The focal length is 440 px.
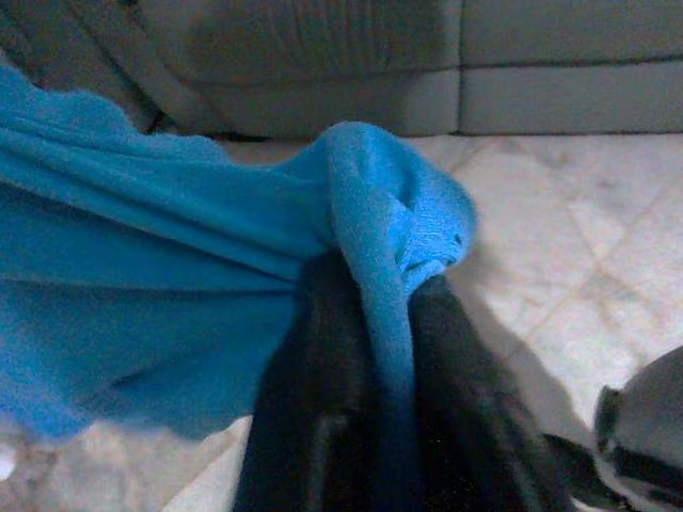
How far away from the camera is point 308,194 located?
0.094m

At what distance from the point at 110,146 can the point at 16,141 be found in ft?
0.057

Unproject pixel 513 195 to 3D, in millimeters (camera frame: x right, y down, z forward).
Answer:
(343, -121, 853)

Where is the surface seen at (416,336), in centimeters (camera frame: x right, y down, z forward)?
(1.1, 1.2, 6.4)

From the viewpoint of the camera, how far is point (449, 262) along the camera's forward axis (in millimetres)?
92

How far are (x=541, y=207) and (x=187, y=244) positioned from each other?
2.790 feet

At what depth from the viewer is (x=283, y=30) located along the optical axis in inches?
27.52

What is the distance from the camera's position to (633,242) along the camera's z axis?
753 mm

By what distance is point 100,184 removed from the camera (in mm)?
88

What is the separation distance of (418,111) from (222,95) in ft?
1.337

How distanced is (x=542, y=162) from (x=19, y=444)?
115.2 cm

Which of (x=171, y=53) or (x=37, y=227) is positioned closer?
(x=37, y=227)

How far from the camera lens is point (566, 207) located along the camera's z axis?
818 mm

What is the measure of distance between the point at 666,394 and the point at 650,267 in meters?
0.568

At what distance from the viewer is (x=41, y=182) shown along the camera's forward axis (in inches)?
3.42

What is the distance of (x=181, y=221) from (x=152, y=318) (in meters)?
0.024

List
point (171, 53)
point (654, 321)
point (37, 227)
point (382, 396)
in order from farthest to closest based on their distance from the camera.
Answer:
point (171, 53) → point (654, 321) → point (37, 227) → point (382, 396)

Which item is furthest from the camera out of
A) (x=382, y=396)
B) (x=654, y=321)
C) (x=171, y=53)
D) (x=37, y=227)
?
(x=171, y=53)

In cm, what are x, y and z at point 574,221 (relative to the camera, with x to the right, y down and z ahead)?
(43.6, -6.6, 79.8)

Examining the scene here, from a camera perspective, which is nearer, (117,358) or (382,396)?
(382,396)

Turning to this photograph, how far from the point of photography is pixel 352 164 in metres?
0.086

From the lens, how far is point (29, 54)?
933mm
